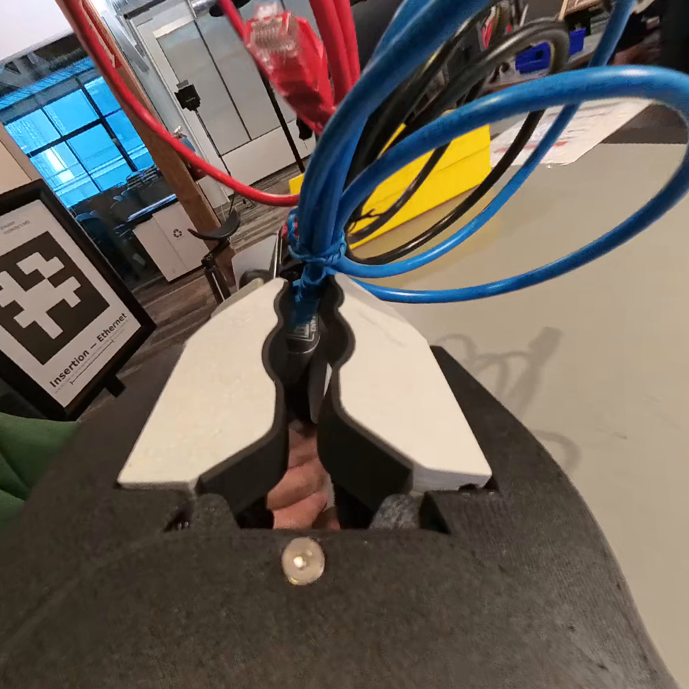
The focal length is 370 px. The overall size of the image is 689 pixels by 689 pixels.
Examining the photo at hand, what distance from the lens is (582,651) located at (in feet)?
0.160

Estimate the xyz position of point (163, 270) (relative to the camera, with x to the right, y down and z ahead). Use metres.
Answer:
(-2.002, -0.836, 3.781)

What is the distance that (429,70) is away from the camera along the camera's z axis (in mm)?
89

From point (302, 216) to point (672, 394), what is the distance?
248mm

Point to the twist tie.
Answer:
[312, 256]

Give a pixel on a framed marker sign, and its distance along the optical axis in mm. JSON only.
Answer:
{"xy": [17, 296], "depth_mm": 475}

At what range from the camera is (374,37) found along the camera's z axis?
377.2cm

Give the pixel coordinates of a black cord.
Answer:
[464, 202]

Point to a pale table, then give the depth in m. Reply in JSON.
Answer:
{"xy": [582, 391], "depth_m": 0.256}

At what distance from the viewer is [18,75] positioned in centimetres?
337.8

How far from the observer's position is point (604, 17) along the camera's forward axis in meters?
3.750

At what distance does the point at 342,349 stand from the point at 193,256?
13.649 feet

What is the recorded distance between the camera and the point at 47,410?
1.633 feet

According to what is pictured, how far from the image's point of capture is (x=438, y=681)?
0.149 ft

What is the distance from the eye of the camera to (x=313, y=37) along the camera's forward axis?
8.5cm

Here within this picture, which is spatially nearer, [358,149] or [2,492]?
[358,149]

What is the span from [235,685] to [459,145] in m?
0.602

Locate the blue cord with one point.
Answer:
(512, 93)

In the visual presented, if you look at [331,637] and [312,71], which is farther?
[312,71]

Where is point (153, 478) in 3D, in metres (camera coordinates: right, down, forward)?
(-0.034, 0.023, 0.064)

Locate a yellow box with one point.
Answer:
[436,176]

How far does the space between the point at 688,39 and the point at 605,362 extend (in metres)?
0.767

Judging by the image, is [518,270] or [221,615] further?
[518,270]
